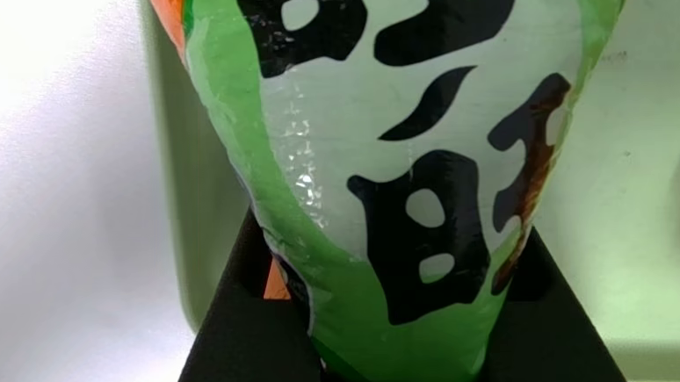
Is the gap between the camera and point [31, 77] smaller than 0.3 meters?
Yes.
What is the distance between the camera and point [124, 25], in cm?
13.5 centimeters.
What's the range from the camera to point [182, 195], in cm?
16.0 centimeters.
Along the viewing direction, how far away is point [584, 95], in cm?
14.8 centimeters.
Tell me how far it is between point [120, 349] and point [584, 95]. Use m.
0.167 meters.
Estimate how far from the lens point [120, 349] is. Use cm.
19.7 centimeters.
